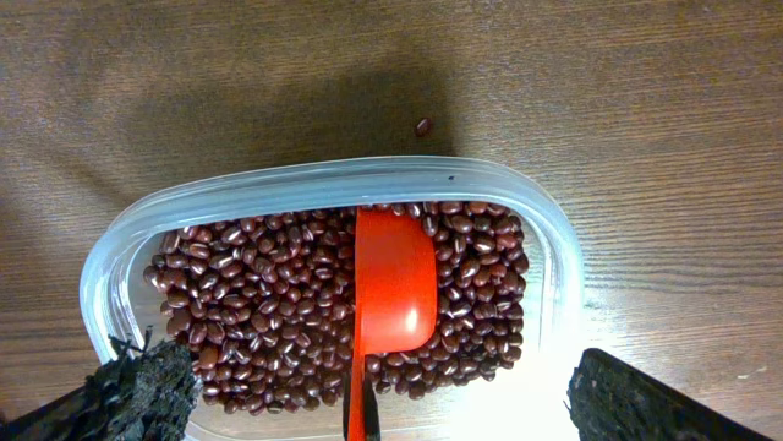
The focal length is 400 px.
TCP to the orange scoop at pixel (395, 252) along tool axis ... 4.9 centimetres
pre-approach end effector alignment for the orange scoop ... Right: 0.3 centimetres / up: 0.3 centimetres
